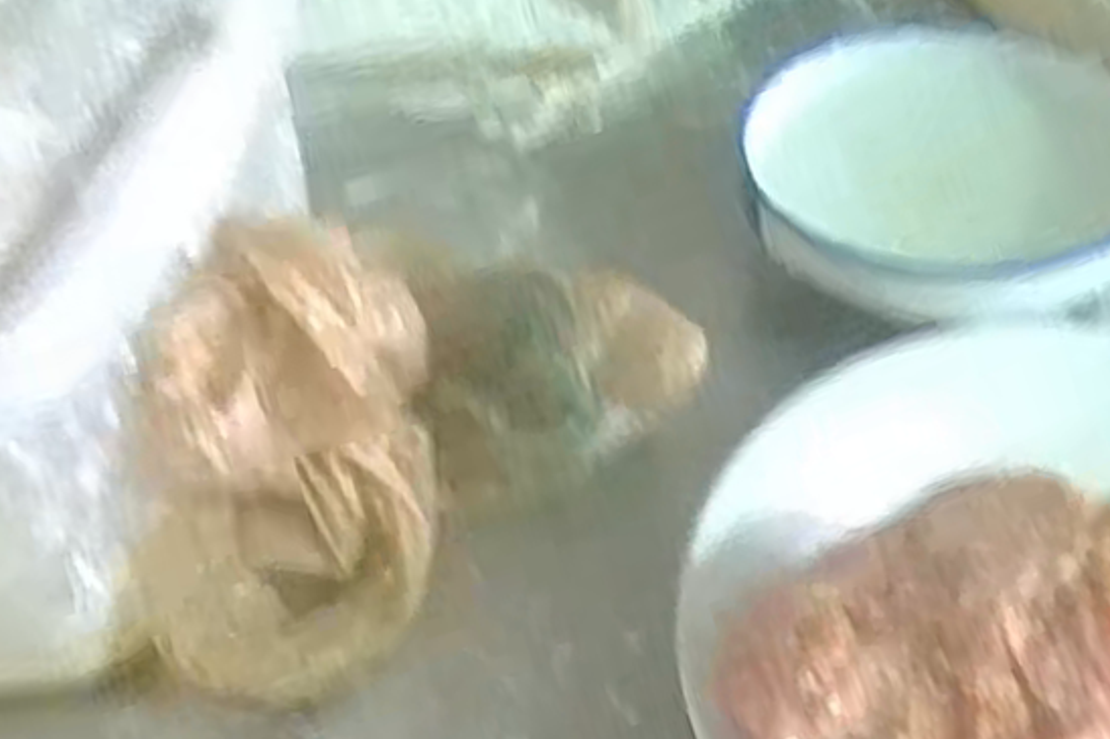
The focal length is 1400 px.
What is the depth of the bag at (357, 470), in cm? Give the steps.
Edges: (136, 364), (708, 364)
Actual size ≈ 16.7 cm
Size in the image = 708 - 136 = 572 px
Depth = focal length × actual size / size in the image = 1400 × 16.7 / 572 = 40.9 cm
